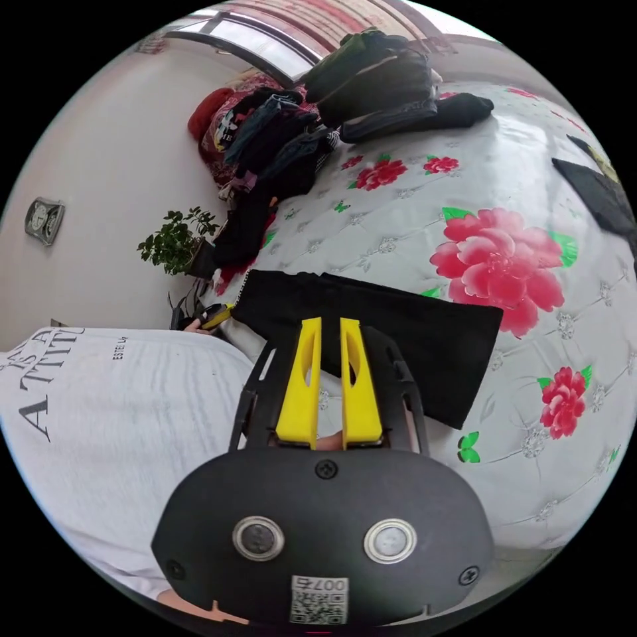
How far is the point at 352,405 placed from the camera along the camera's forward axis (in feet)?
0.22

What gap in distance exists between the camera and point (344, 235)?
1.373 feet

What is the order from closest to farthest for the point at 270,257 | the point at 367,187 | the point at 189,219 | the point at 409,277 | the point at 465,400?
the point at 465,400
the point at 409,277
the point at 367,187
the point at 270,257
the point at 189,219

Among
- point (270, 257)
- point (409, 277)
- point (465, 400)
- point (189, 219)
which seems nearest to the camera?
point (465, 400)

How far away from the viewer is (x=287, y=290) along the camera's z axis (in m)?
0.46

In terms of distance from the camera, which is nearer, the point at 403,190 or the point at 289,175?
the point at 403,190

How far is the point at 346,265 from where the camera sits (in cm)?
38.4

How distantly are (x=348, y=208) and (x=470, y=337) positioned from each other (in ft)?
1.42

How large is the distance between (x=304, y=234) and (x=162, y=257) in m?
0.88

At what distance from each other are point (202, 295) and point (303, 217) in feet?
3.04

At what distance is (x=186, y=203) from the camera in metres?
1.04

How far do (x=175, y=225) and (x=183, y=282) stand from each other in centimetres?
52.9

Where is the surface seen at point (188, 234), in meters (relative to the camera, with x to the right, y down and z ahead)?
(-0.794, -0.548, 0.908)

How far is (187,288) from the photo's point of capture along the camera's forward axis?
4.156 ft

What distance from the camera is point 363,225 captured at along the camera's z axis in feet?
1.28

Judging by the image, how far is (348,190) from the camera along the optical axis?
1.564 ft

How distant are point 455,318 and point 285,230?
2.013 ft

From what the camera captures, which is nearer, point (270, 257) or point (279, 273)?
point (279, 273)

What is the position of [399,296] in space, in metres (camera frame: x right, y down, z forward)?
(0.127, -0.041, 0.271)

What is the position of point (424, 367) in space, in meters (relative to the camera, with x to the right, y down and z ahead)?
(0.143, 0.059, 0.223)

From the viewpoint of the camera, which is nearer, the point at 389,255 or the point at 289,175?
the point at 389,255

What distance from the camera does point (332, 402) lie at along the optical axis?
29.8cm

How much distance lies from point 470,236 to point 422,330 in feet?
0.61
